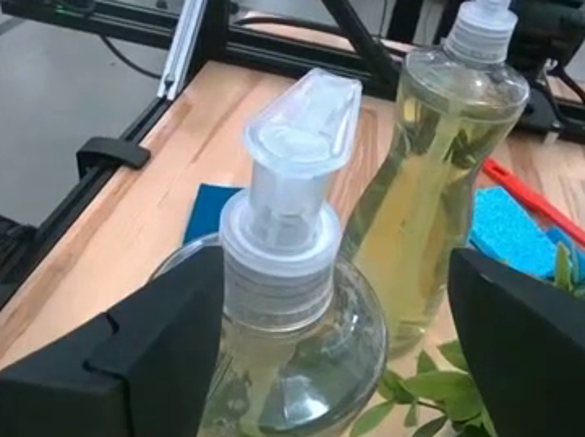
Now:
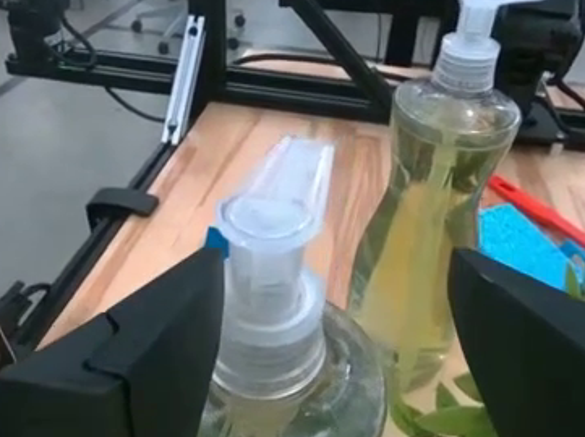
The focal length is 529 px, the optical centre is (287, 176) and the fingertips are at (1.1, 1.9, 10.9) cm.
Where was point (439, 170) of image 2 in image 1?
[442, 141]
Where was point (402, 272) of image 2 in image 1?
[393, 242]
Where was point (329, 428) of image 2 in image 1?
[326, 371]
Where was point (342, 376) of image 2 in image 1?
[344, 325]
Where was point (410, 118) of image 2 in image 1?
[419, 85]
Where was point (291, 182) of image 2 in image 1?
[318, 115]
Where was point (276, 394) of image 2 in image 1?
[281, 327]
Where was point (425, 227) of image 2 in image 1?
[421, 198]
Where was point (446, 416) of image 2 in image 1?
[427, 380]
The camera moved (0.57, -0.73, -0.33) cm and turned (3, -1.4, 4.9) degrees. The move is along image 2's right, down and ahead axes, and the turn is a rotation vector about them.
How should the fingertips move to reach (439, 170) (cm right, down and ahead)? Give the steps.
Match in image 1: (442, 141)
Lens distortion: small
Corrected for the turn = (442, 141) rotated by (-3, 1.4, -4.9) degrees = (453, 155)
Parallax in y = 155 - 170 = -15 px
Pixels from centre = 155 - 176 = -21 px
Depth = (focal length × move down - pixels from centre × move ahead) / parallax = (529 × (-0.73) - (-21) × (-0.33)) / (-15) = (-386.17 - 6.93) / (-15) = -393.1 / (-15) = 26.2 cm
Right of the camera = (x - centre x) × depth / focal length = (439 - 287) × 26.2 / 529 = 7.5 cm
Down from the camera = (y - centre y) × depth / focal length = (170 - 176) × 26.2 / 529 = -0.3 cm
From the fingertips = (right, down, depth) - fingertips = (7.5, -0.3, 26.2) - (1.1, 1.9, 10.9) = (6.4, -2.2, 15.3) cm
Would the fingertips close on that exact spot? no
